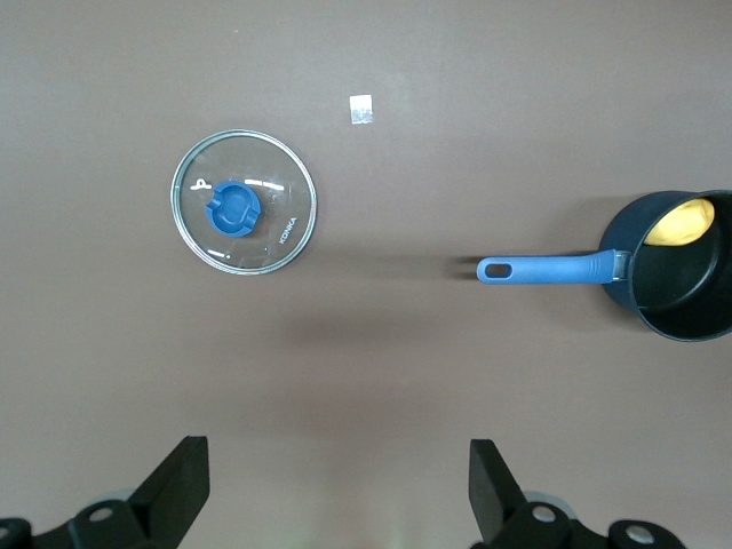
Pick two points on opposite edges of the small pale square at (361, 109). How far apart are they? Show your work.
True span ≈ 3.2 cm
Edge pixels: (361, 95), (361, 124)
Span in pixels = 124 − 95 = 29 px
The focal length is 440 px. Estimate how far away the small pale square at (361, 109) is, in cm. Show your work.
Depth = focal length × true span ÷ span in pixels = 440 × 3.2 ÷ 29 = 48.6 cm
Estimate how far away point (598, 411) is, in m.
0.612
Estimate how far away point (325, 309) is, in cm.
56.9
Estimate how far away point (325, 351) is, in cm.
58.4
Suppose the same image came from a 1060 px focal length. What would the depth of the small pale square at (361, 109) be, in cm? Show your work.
Depth = focal length × true span ÷ span in pixels = 1060 × 3.2 ÷ 29 = 117.0 cm
